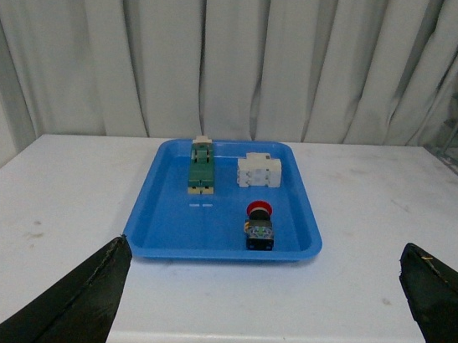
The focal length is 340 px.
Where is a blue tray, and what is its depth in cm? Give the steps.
Location: (163, 224)
Edge pixels: (137, 199), (309, 202)
Span in the image = sqrt((309 - 137)^2 + (202 - 199)^2) = 172 px
Actual span ≈ 26.0 cm
Depth = focal length * actual span / span in the image = 340 * 26.0 / 172 = 51.4 cm
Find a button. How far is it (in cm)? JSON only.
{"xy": [259, 227], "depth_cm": 45.1}
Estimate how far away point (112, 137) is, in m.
0.751
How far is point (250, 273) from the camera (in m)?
0.424
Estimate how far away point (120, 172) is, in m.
0.624
